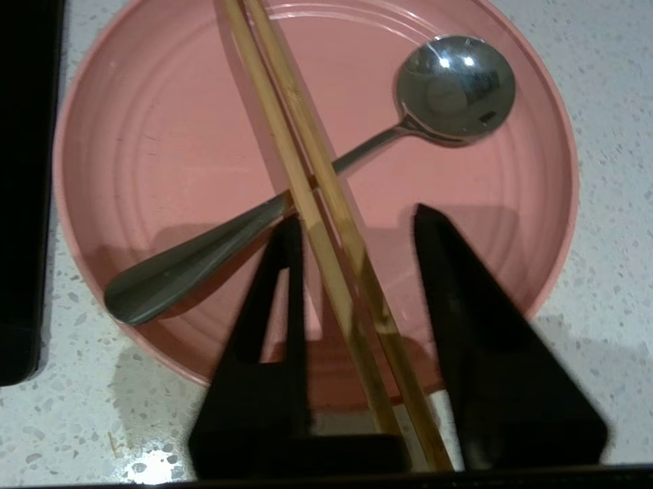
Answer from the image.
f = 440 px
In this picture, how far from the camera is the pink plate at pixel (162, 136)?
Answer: The depth is 19 cm.
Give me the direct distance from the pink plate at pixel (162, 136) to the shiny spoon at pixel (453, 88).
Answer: Looks like 13 cm.
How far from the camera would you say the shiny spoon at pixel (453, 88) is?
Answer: Depth: 19 cm.
